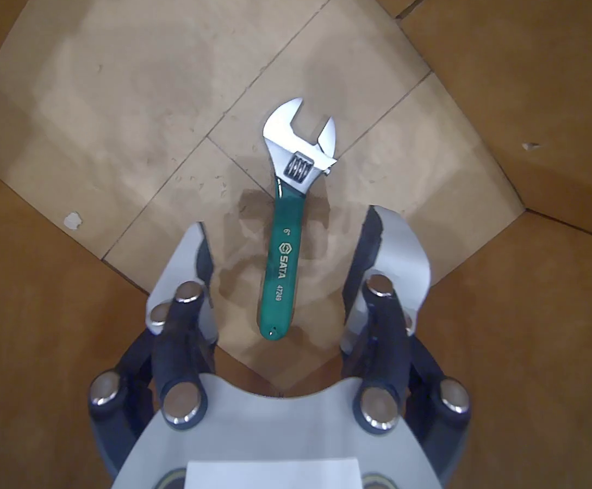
does the camera sit more than 7 cm from pixel (432, 262)
(yes/no) Answer: Yes.
does the camera sit more than 8 cm from pixel (336, 220)
(yes/no) Answer: Yes.
does the camera sit more than 4.5 cm from pixel (13, 22)
(yes/no) Answer: Yes.
does the camera sit more than 6 cm from pixel (479, 362)
(yes/no) Answer: Yes.
does the camera sit more than 8 cm from pixel (524, 279)
(yes/no) Answer: Yes.
does the camera sit more than 8 cm from pixel (552, 229)
(yes/no) Answer: Yes.
Give me the depth of pixel (490, 347). (in cm) Answer: 13.5
